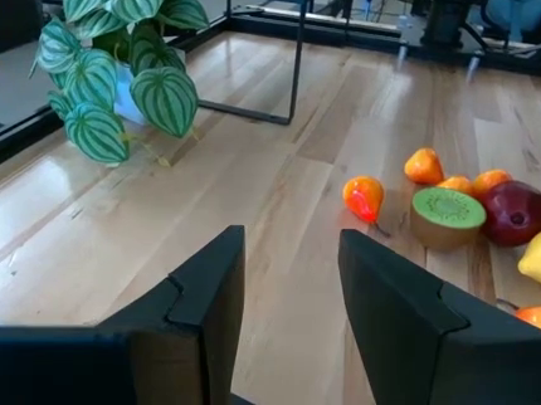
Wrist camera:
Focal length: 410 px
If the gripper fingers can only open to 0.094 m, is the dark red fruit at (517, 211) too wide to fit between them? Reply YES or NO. NO
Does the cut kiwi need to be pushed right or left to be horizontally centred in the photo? left
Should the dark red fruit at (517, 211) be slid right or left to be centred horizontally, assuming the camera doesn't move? left
